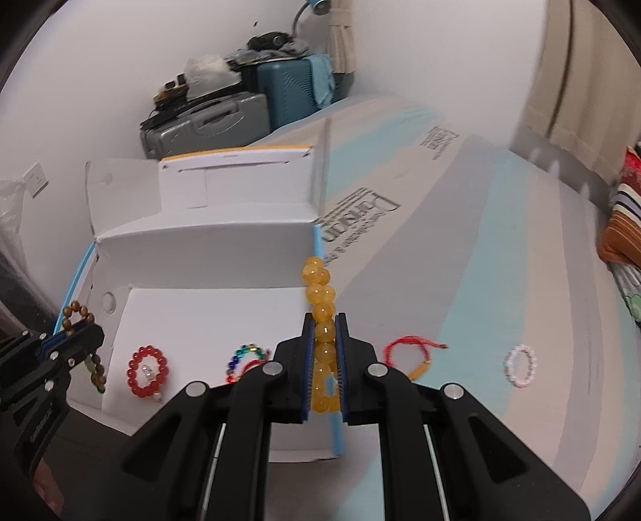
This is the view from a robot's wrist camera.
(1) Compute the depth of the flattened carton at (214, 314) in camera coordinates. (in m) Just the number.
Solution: 0.315
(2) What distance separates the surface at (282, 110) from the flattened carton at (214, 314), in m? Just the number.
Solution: 0.826
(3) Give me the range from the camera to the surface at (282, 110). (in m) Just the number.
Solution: 0.813
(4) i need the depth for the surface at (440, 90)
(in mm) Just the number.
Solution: 801
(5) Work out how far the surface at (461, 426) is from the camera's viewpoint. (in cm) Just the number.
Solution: 4.6
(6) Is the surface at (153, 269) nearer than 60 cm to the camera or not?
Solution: Yes
